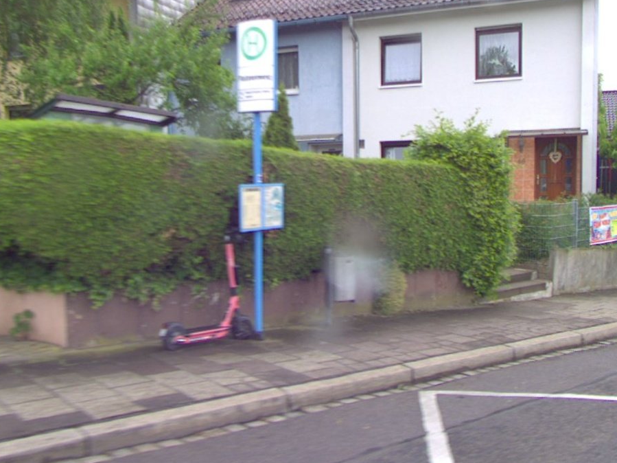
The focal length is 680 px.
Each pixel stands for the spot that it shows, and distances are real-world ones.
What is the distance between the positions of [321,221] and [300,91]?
39.0ft

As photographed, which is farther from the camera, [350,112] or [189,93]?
[350,112]

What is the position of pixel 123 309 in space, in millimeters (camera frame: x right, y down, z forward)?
(-1859, 751, 6739)

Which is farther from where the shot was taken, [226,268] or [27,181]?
[226,268]

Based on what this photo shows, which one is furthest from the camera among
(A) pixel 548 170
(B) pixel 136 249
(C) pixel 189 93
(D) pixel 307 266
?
(A) pixel 548 170

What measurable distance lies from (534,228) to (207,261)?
25.0 ft

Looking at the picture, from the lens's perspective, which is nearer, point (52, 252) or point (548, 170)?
point (52, 252)

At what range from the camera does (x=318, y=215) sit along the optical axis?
316 inches

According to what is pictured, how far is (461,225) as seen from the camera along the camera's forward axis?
1036cm

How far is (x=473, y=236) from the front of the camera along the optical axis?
10.5 meters

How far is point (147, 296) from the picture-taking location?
271 inches

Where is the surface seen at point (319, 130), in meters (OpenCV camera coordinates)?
(0.30, -2.74, 19.31)

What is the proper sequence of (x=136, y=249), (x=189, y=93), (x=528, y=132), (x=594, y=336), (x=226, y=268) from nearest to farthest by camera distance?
(x=136, y=249), (x=226, y=268), (x=594, y=336), (x=189, y=93), (x=528, y=132)

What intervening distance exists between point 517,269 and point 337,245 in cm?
516

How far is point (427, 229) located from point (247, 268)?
3.24 m

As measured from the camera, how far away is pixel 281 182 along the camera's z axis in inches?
293

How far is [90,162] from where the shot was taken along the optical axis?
597cm

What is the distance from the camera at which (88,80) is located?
41.3 feet

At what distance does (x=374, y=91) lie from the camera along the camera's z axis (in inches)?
736

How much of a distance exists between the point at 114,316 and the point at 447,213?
17.4ft

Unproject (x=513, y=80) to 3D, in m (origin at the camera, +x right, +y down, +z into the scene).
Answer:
(5.12, -3.66, 17.42)

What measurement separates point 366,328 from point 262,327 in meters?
1.30

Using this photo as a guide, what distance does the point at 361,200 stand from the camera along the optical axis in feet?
28.1
